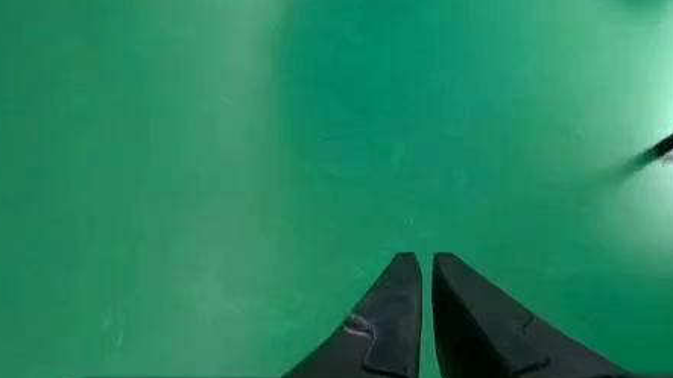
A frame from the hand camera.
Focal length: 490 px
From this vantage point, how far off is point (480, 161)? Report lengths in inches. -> 12.5
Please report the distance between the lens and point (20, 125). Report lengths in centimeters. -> 28.5
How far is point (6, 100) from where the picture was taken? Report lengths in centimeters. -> 28.9
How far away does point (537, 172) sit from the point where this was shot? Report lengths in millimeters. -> 321
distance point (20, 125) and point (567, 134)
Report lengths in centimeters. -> 33.8
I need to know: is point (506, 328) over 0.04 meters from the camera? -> Yes.
